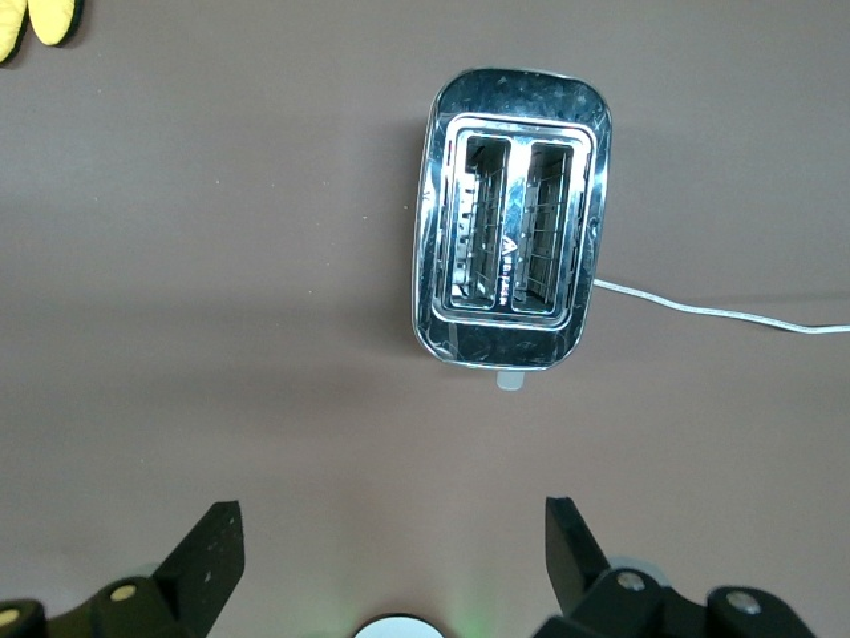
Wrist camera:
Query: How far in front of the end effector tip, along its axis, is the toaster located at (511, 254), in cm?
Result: ~27.8 cm
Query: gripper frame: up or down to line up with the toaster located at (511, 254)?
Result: up
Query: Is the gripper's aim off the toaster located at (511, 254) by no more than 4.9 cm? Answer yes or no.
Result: no
